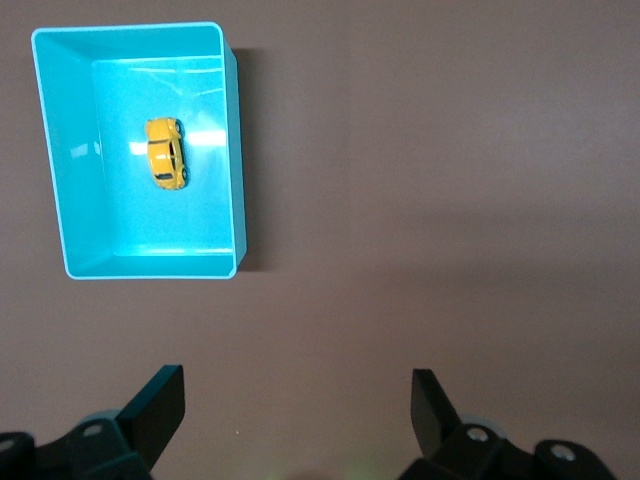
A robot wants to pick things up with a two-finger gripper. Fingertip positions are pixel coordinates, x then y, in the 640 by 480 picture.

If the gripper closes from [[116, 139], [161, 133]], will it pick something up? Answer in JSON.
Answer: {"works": false, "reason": "finger_hits_object"}

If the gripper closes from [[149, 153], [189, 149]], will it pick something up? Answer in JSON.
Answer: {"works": true}

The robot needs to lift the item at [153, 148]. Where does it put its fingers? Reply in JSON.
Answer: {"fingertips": [[142, 131], [192, 162]]}

